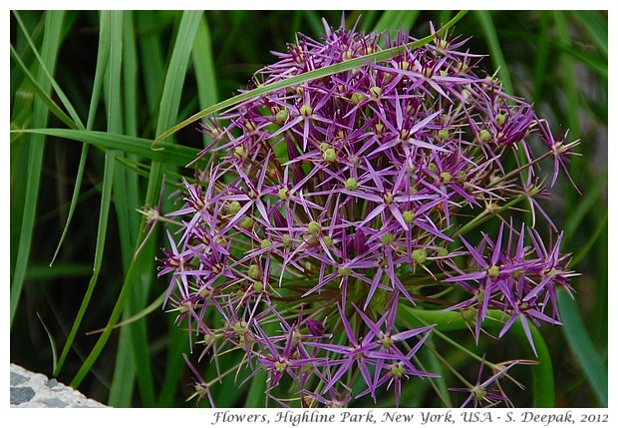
How wide should I open the fingers to get around the allium flower head (cm)? Roughly is fine. Digits only. Answer: 15
How far away does the allium flower head sit from the point where this was shot (cm)? Roughly is fine. Digits only. Answer: 40
